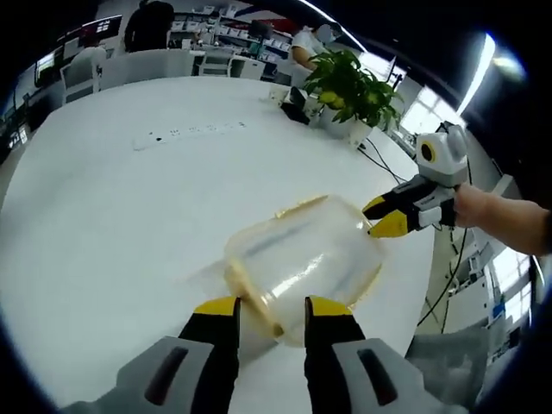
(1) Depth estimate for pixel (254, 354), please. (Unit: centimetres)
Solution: Pixel (254, 354) sits about 14.4 cm away.
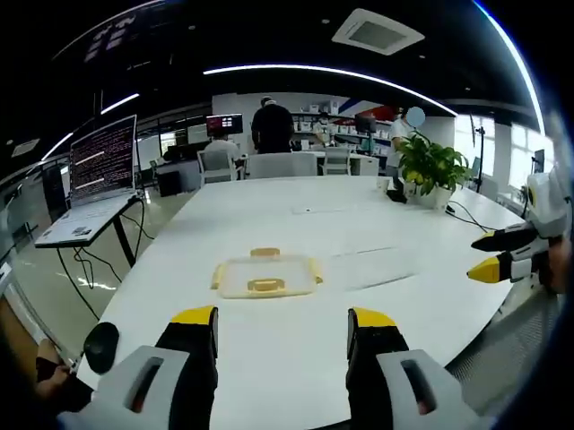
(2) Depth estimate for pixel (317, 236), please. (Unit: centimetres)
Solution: Pixel (317, 236) sits about 49.0 cm away.
